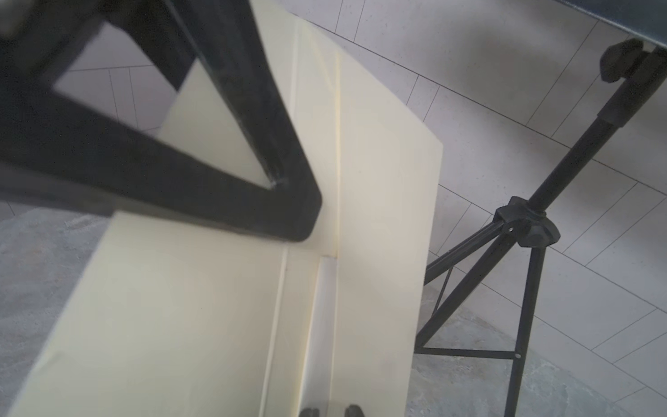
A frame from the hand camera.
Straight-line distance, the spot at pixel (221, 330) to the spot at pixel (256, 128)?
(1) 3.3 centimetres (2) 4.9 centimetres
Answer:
2
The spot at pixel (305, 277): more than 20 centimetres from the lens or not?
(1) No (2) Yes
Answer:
1
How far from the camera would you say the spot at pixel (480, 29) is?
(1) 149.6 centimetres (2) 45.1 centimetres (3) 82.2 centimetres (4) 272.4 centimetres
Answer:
2
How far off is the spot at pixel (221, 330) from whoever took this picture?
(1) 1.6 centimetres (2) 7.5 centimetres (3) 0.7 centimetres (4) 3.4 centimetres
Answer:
2
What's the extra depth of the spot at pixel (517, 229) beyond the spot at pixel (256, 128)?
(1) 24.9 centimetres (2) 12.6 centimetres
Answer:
1
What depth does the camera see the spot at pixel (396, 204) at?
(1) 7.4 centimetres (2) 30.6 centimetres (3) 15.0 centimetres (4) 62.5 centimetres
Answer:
3
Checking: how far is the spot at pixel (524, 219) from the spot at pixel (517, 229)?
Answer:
1.2 centimetres
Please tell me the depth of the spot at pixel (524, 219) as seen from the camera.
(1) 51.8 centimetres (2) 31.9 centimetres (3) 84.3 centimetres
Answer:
2
